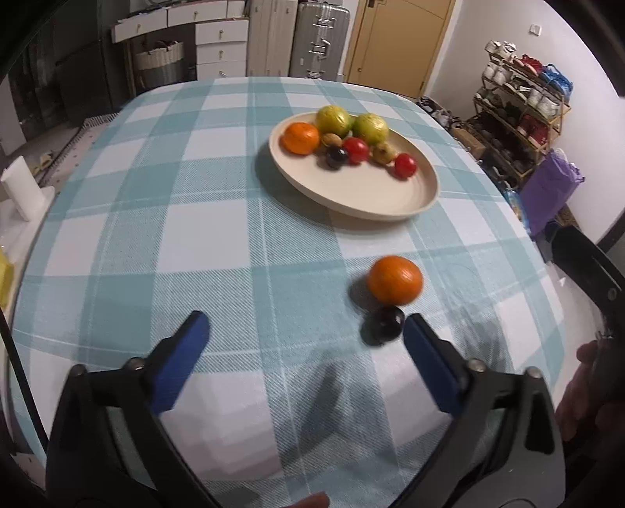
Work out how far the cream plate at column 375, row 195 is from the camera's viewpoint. 24.1cm.
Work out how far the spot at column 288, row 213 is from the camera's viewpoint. 21.3cm.
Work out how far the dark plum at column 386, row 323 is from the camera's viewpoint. 14.6cm.
